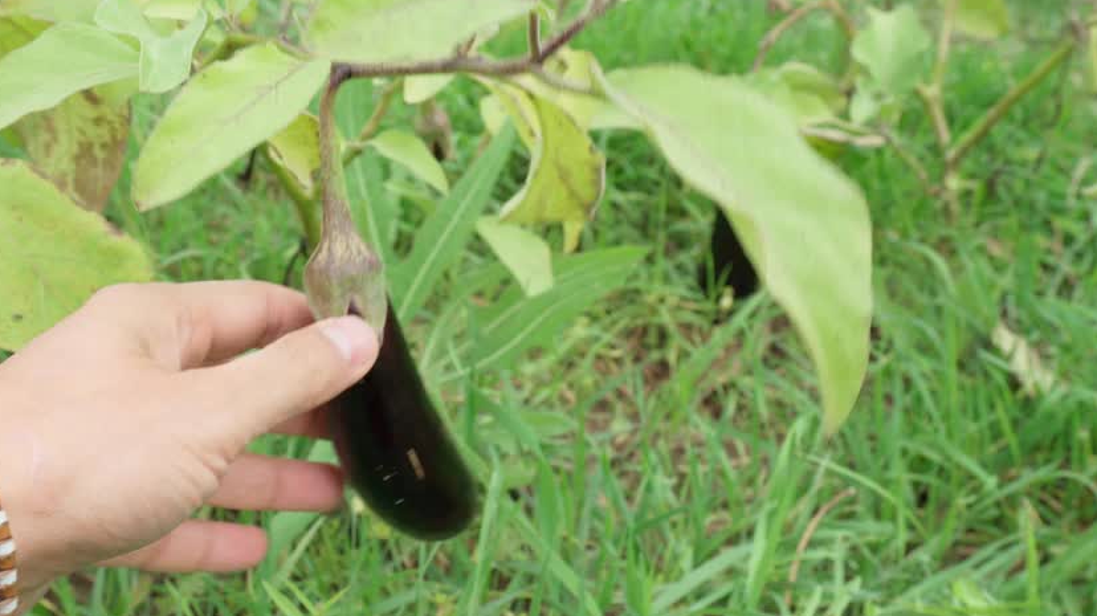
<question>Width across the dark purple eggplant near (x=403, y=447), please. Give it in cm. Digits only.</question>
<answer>3.0</answer>
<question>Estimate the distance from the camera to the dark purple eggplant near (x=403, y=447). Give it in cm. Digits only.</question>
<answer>43.8</answer>
